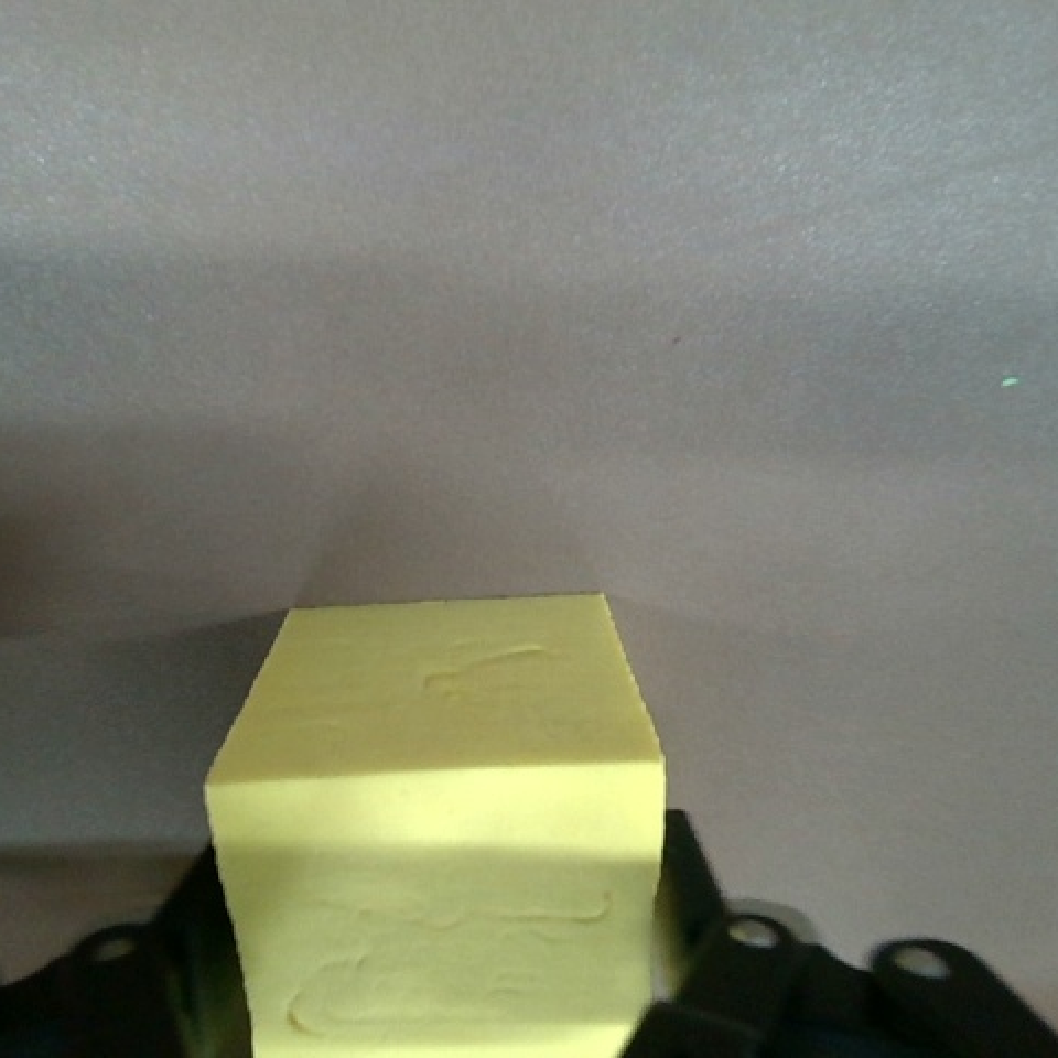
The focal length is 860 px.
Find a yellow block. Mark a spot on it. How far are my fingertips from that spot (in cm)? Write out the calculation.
Where the fingertips would meet: at (458, 843), depth ≈ 16.4 cm
Yellow block: at (437, 781), depth ≈ 11.1 cm
Ahead = object depth − fingertip depth = 11.1 − 16.4 = -5.3 cm
Right of the fingertips ≈ 0.1 cm
Down from the fingertips ≈ -2.7 cm
Straight-line distance = √(ahead² + right² + down²) = √((-5.3)² + 0.1² + (-2.7)²) = 5.9 cm
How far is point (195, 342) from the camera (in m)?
0.151
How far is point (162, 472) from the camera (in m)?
0.157
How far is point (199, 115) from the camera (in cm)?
13.9
